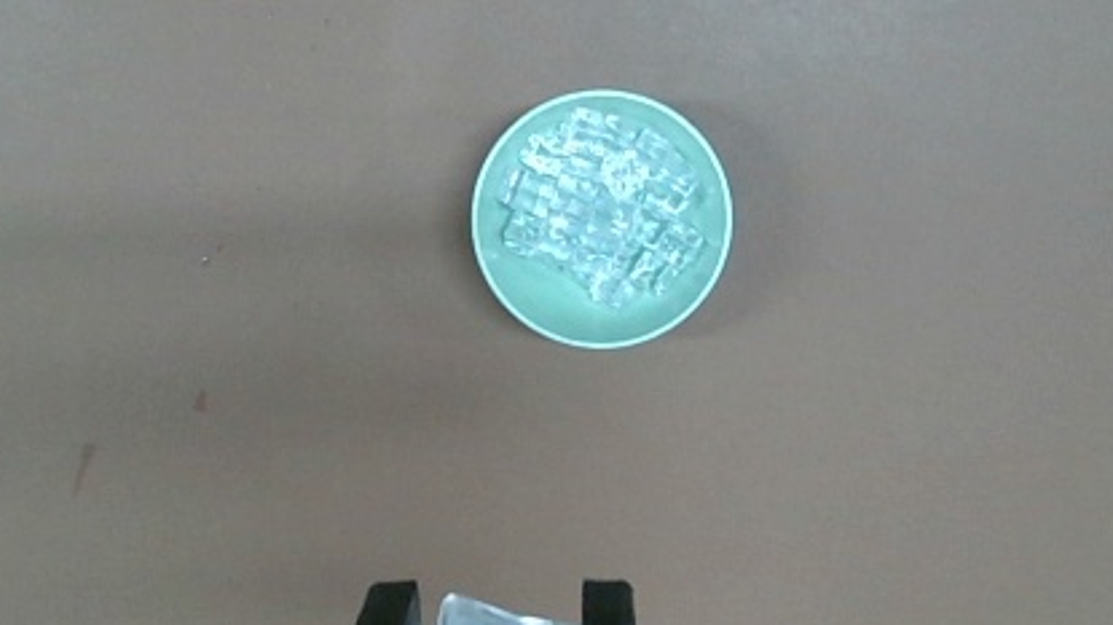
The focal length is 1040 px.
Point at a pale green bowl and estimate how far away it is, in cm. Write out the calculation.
Location: (540, 296)
Edges: (602, 89), (602, 347)
Size in pixels = 347 - 89 = 258 px
Physical size ≈ 13.6 cm
Depth = focal length * physical size / size in pixels = 1040 * 13.6 / 258 = 54.8 cm
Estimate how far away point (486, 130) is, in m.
0.583
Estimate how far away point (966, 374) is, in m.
0.600
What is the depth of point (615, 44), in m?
0.574
